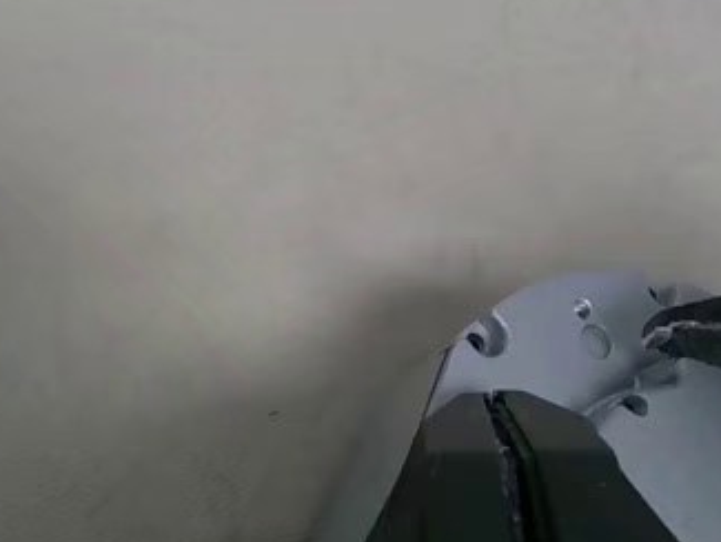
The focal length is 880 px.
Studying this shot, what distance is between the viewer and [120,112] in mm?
145

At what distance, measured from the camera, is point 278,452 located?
0.129 metres

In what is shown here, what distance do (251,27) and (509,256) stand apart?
0.209 ft

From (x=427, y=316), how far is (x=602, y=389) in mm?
37

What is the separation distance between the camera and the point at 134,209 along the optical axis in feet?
0.453

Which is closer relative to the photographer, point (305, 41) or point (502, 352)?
point (502, 352)

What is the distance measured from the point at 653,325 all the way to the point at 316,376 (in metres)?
0.052

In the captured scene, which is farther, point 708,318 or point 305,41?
point 305,41

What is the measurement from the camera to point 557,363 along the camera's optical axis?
0.123 metres

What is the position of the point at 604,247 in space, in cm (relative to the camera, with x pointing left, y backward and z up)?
(-5.0, -18.0, 0.5)

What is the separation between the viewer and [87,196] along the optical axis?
0.445 ft

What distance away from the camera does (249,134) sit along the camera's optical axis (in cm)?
15.4

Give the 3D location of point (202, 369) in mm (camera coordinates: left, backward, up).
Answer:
(23, -131, -15)

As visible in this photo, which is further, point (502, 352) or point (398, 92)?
point (398, 92)

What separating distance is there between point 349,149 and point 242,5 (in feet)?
0.109

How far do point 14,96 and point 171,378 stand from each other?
0.050 m

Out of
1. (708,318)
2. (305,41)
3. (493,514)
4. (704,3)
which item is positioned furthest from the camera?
(704,3)

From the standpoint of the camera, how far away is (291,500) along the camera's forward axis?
126 mm

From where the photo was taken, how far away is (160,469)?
12.1cm

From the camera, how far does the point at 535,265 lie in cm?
16.9

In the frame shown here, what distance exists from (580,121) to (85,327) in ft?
0.389

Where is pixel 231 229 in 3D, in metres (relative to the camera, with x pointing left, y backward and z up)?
(0.021, -0.144, 0.006)

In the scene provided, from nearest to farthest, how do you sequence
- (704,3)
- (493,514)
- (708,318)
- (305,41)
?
(493,514) → (708,318) → (305,41) → (704,3)
